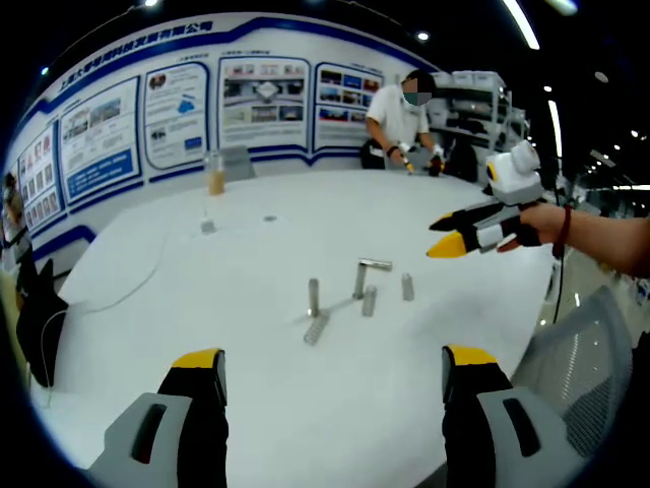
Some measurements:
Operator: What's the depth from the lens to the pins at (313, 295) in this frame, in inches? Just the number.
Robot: 10.2
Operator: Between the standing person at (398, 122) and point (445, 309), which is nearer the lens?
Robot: point (445, 309)
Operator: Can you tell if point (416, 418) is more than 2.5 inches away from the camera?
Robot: Yes
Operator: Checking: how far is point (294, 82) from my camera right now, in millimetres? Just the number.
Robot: 1732
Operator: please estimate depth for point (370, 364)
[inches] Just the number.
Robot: 8.6
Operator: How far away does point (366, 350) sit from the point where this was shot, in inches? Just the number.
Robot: 9.3
